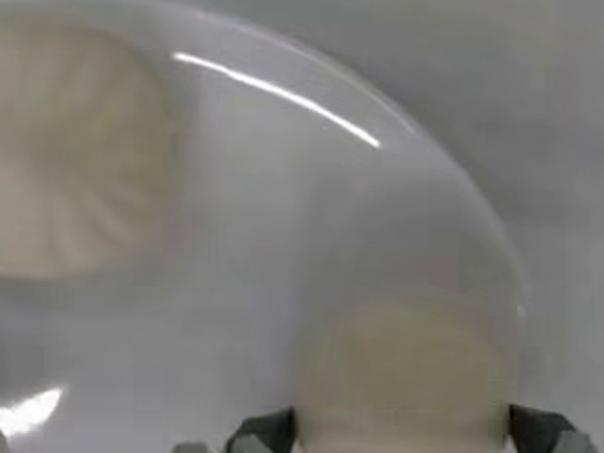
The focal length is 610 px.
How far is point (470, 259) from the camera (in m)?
0.24
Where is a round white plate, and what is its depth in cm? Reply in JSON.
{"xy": [120, 363], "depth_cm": 21.1}
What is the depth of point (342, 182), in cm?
21.8
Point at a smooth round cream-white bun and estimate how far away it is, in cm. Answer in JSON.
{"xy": [26, 137], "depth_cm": 18.5}
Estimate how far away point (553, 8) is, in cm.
25.3
